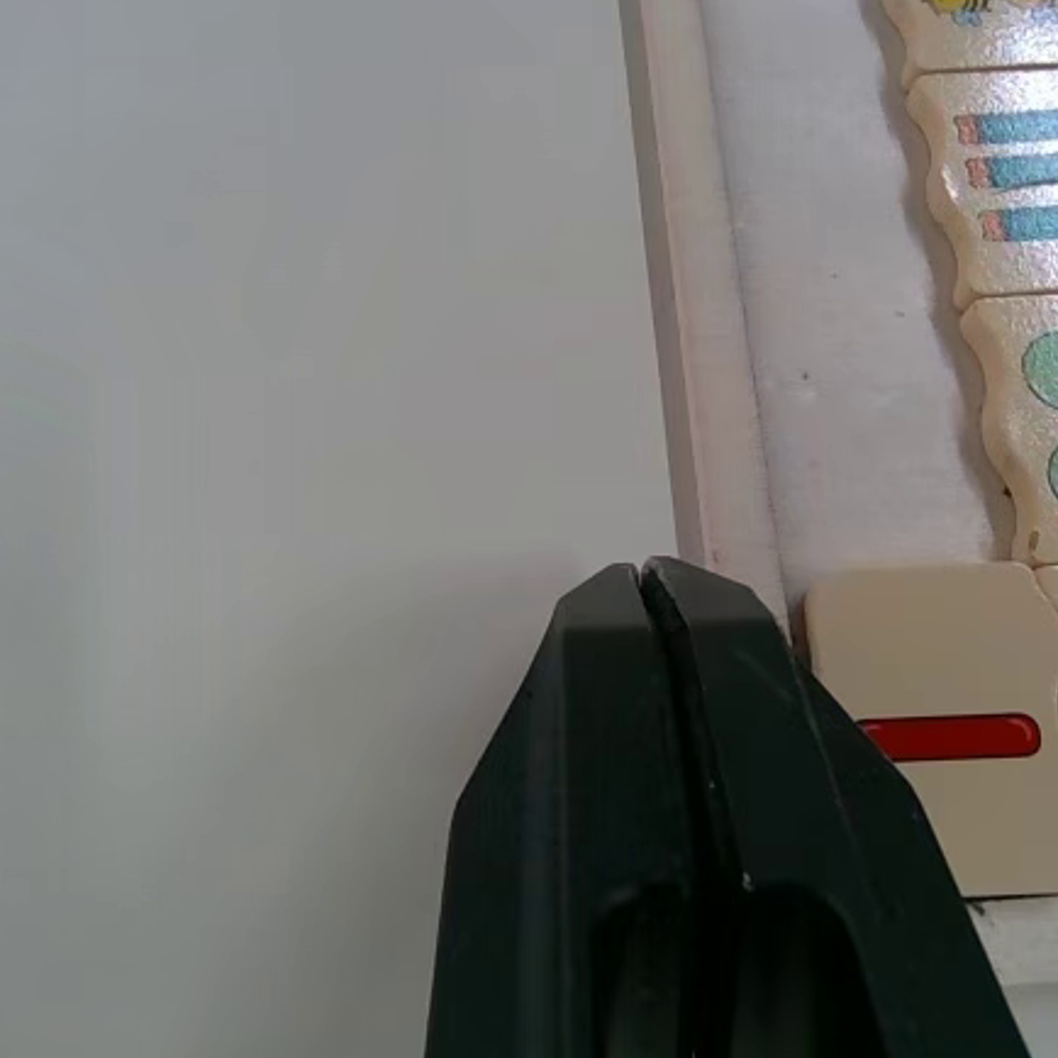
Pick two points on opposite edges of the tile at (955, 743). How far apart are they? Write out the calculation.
Physical size ≈ 3.6 cm
Opposite edges: (923, 569), (983, 895)
Apparent size = √((983 - 923)² + (895 - 569)²) = 331 px
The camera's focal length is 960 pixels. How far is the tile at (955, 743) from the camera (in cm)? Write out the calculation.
Distance from the camera = focal length × physical size / apparent size = 960 × 3.6 / 331 = 10.4 cm
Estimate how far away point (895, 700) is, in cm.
10.9
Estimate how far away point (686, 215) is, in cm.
13.3
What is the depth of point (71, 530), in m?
0.121
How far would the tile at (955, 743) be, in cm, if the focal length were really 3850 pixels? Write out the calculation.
Distance from the camera = focal length × physical size / apparent size = 3850 × 3.6 / 331 = 41.9 cm
